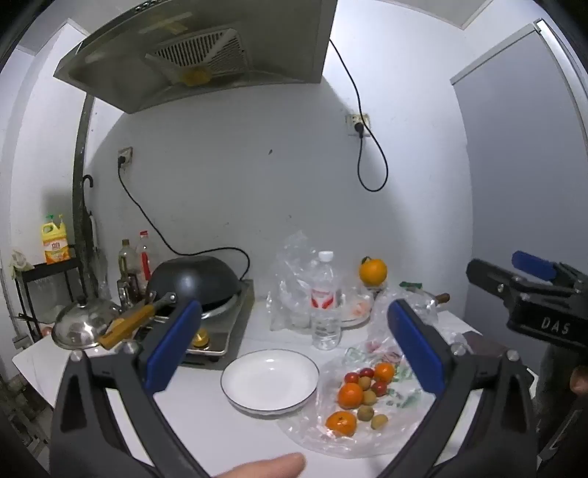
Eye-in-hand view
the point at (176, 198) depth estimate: 782 millimetres
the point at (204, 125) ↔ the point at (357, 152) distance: 593 millimetres
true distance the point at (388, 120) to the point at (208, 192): 753 millimetres
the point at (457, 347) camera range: 63 millimetres
